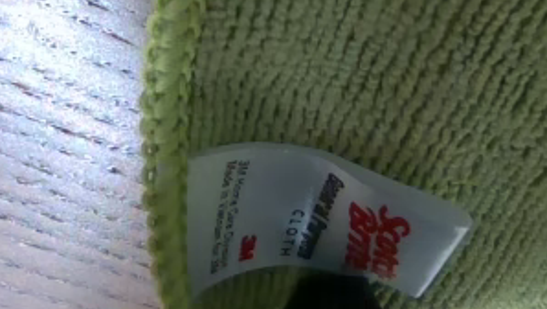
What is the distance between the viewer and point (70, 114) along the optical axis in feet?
0.252

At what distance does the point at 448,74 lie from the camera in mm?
69

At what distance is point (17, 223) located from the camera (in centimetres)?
8.7

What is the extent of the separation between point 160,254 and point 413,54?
43mm

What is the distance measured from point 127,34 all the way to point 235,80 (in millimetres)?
14

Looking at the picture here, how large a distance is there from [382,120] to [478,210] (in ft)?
0.063

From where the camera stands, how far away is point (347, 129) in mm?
74

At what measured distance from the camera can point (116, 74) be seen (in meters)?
0.073

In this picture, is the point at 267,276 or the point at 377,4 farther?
the point at 267,276

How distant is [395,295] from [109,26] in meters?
0.055

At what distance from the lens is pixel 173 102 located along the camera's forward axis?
0.072 m

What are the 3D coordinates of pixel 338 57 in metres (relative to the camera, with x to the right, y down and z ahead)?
(0.008, -0.011, 0.069)

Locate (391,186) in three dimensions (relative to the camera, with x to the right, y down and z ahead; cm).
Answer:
(1.6, 0.4, 7.8)

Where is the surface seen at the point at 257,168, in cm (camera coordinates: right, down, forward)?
(-0.2, 0.2, 7.8)

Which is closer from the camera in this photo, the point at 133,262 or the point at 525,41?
the point at 525,41

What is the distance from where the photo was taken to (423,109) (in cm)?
7.2

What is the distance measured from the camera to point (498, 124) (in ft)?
0.235

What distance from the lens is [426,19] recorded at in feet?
0.213

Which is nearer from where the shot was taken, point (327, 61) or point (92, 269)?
point (327, 61)
